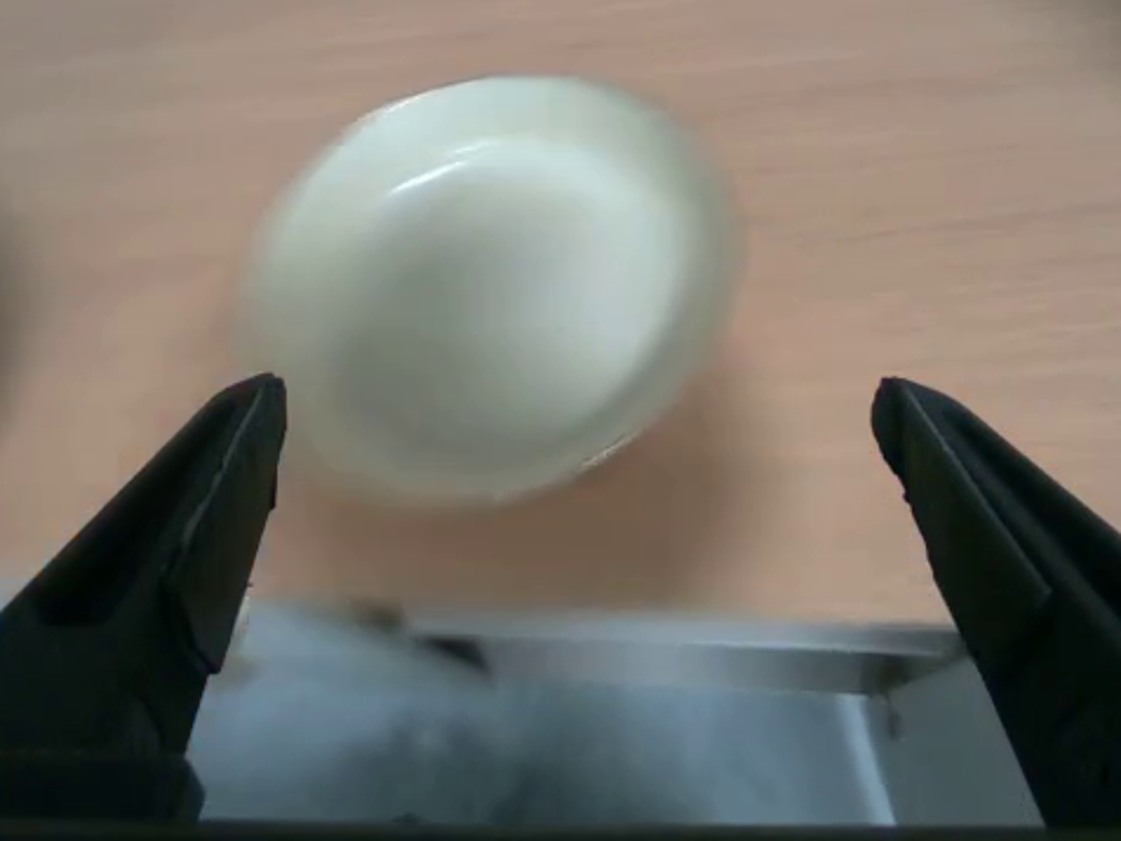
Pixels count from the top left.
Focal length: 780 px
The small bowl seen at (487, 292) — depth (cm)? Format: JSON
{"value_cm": 27.8}

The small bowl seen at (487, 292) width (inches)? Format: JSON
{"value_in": 7.0}

